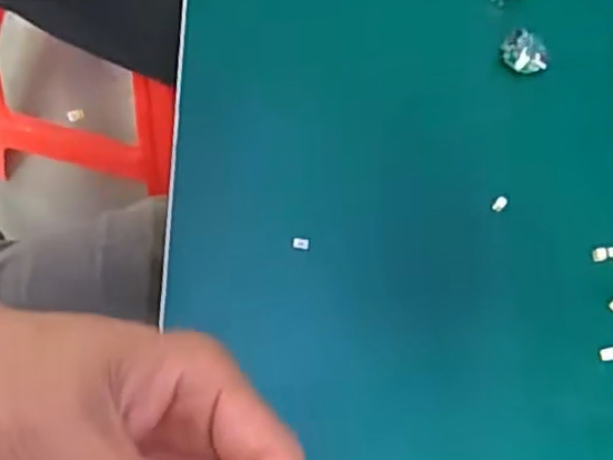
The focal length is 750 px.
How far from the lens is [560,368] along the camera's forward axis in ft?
1.16

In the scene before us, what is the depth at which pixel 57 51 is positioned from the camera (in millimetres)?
1157

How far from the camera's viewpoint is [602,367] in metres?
0.35

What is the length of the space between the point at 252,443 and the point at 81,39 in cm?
53.5

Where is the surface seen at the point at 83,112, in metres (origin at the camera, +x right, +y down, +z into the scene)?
(-0.353, -0.184, 1.170)

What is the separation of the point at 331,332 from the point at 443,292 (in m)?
0.06

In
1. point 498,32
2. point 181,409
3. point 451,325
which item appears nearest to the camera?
point 181,409

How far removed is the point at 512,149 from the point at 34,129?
75.2cm

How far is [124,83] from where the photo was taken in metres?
1.17

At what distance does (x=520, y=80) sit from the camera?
1.314ft

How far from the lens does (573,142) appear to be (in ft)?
1.28

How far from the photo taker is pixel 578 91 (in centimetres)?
39.9

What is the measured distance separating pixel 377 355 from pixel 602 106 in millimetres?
170

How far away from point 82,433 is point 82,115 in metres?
1.03

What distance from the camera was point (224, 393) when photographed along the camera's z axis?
215 millimetres

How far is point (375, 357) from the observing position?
1.163 feet

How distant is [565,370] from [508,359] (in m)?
0.03

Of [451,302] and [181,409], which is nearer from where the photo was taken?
[181,409]

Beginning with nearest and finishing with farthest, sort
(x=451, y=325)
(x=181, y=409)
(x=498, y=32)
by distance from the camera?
(x=181, y=409) < (x=451, y=325) < (x=498, y=32)

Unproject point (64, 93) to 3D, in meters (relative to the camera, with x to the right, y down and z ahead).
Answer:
(-0.384, -0.215, 1.175)

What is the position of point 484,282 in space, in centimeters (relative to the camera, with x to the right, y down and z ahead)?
(8.3, 2.6, 36.4)

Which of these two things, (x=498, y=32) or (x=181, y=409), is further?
(x=498, y=32)
